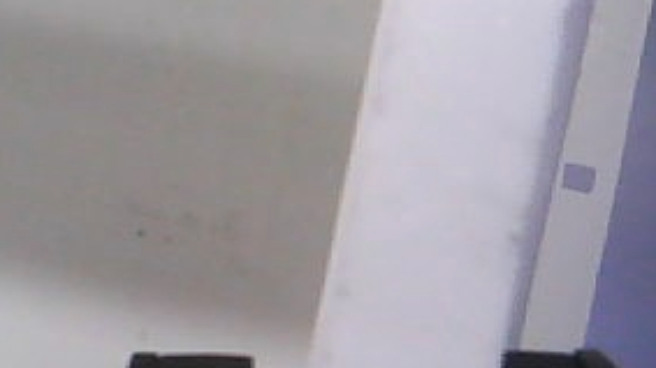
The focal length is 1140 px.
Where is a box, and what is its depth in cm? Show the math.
Location: (480, 75)
Edges: (353, 143), (551, 184)
Span in the image = √((551 − 353)² + (184 − 143)²) = 202 px
True span ≈ 1.6 cm
Depth = focal length × true span / span in the image = 1140 × 1.6 / 202 = 9.0 cm
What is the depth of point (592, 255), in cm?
25.7
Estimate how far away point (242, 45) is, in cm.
32.9
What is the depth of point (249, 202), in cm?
32.3
